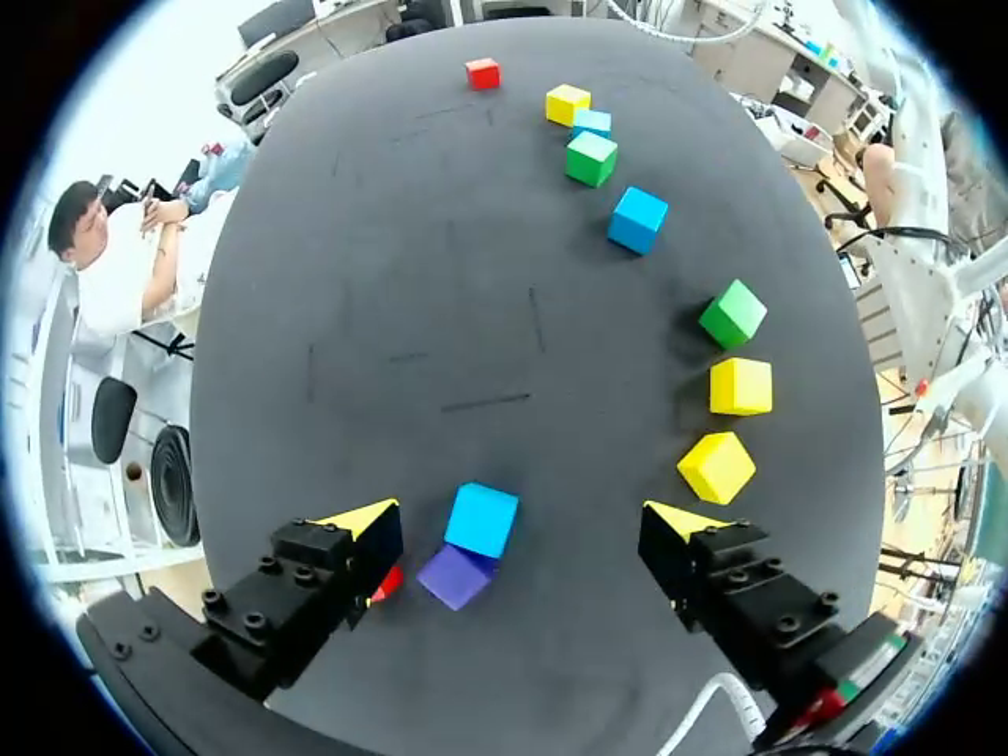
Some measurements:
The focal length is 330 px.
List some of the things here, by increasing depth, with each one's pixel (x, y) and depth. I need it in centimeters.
purple cube: [452, 575], 15.0 cm
yellow cube: [718, 466], 15.3 cm
blue cube: [481, 520], 15.6 cm
yellow cube: [737, 386], 15.9 cm
green cube: [736, 315], 16.7 cm
blue cube: [638, 216], 18.2 cm
green cube: [591, 158], 19.4 cm
blue cube: [596, 122], 20.1 cm

